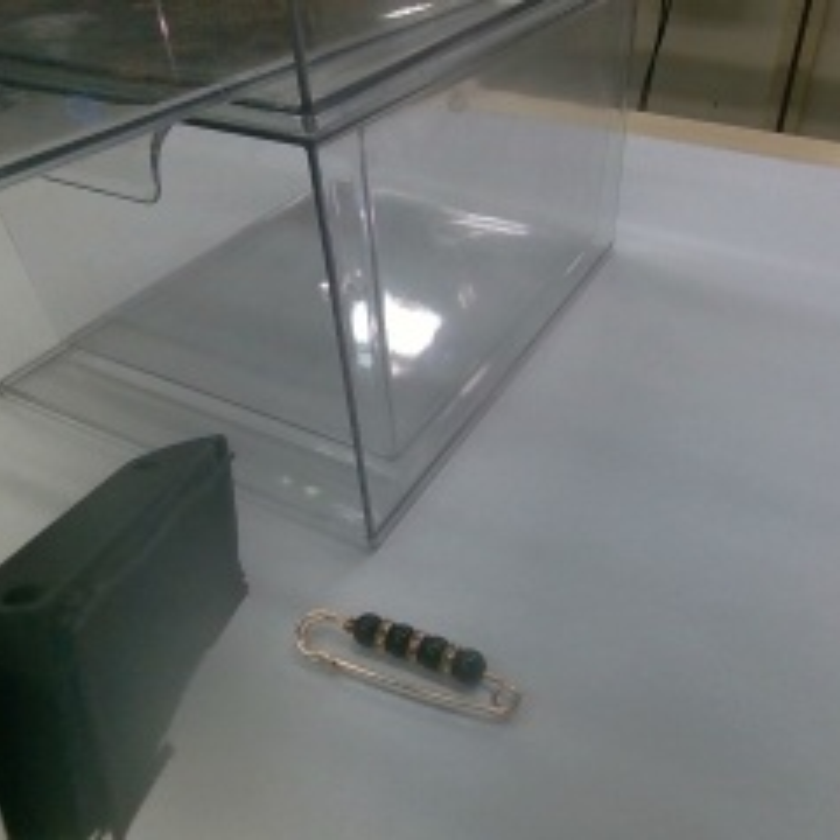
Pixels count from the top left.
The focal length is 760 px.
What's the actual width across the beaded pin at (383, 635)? Approx. 1.4 cm.
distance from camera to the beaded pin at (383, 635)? Approx. 17.7 cm.
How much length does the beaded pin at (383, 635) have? Approx. 5.6 cm.
